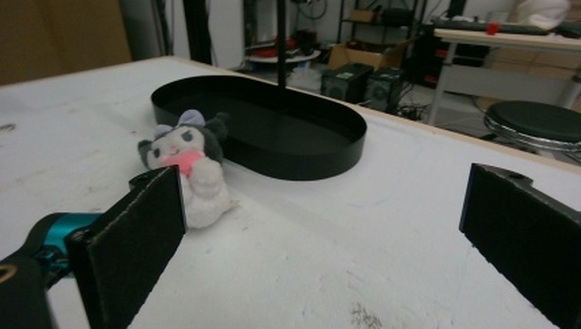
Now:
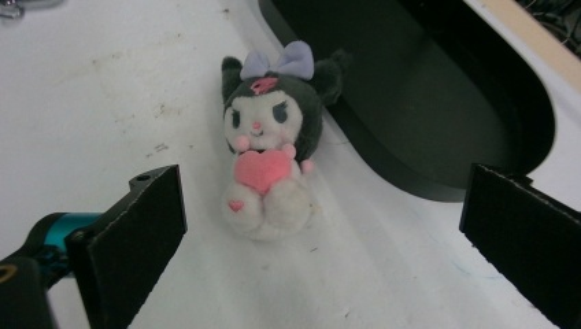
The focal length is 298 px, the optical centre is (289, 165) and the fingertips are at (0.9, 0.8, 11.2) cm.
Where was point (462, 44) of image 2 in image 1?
[301, 111]
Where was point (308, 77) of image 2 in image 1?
[202, 124]
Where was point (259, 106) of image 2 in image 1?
[171, 137]
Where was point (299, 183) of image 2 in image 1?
[211, 162]
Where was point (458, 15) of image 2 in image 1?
[290, 98]
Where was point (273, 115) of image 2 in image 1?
[182, 138]
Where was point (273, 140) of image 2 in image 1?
[186, 150]
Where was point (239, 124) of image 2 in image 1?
[159, 154]
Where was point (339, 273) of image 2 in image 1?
[270, 235]
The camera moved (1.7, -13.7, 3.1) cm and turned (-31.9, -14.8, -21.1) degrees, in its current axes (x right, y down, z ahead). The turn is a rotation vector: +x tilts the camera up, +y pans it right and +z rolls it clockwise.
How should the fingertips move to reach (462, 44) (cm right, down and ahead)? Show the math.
In image 1: (301, 111)
Lens distortion: small
Corrected for the turn = (301, 111) rotated by (31.9, 14.8, 21.1) degrees = (465, -82)
Parallax in y = -82 - 44 = -126 px
Pixels from centre = -82 - 165 = -247 px
Depth = (focal length * move down - pixels from centre * move ahead) / parallax = (298 * (-13.7) - (-247) * 3.1) / (-126) = (-4082.6 - (-765.7)) / (-126) = -3316.9 / (-126) = 26.3 cm
Right of the camera = (x - centre x) * depth / focal length = (462 - 289) * 26.3 / 298 = 15.3 cm
Down from the camera = (y - centre y) * depth / focal length = (44 - 165) * 26.3 / 298 = -10.7 cm
Offset = (right, down, depth) - fingertips = (15.3, -10.7, 26.3) - (0.9, 0.8, 11.2) = (14.4, -11.5, 15.1) cm
Is that point where the fingertips would close? no
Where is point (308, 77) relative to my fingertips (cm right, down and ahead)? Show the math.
In image 1: (202, 124)
Lens distortion: small
Corrected for the turn = (202, 124) rotated by (31.9, 14.8, 21.1) degrees = (330, -98)
Parallax in y = -98 - 77 = -175 px
Pixels from centre = -98 - 165 = -263 px
Depth = (focal length * move down - pixels from centre * move ahead) / parallax = (298 * (-13.7) - (-263) * 3.1) / (-175) = (-4082.6 - (-815.3)) / (-175) = -3267.3 / (-175) = 18.7 cm
Right of the camera = (x - centre x) * depth / focal length = (308 - 289) * 18.7 / 298 = 1.2 cm
Down from the camera = (y - centre y) * depth / focal length = (77 - 165) * 18.7 / 298 = -5.5 cm
Offset = (right, down, depth) - fingertips = (1.2, -5.5, 18.7) - (0.9, 0.8, 11.2) = (0.3, -6.3, 7.5) cm
Is that point where the fingertips would close? no
